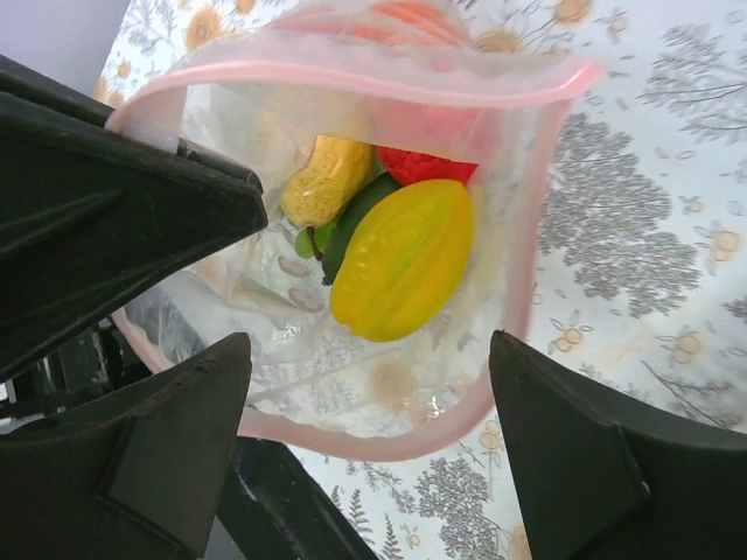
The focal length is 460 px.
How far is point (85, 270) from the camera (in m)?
0.105
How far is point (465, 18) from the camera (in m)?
0.307
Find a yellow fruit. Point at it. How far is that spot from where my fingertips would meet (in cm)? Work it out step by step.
Where the fingertips would meet: pixel (369, 344), depth ≈ 14.9 cm
Yellow fruit: pixel (318, 193), depth ≈ 25.7 cm
Ahead = object depth - fingertip depth = 25.7 - 14.9 = 10.8 cm
Right of the fingertips ≈ -3.0 cm
Down from the fingertips ≈ -7.1 cm
Straight-line distance = √(ahead² + right² + down²) = √(10.8² + (-3.0)² + (-7.1)²) = 13.3 cm
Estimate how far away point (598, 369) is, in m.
0.278
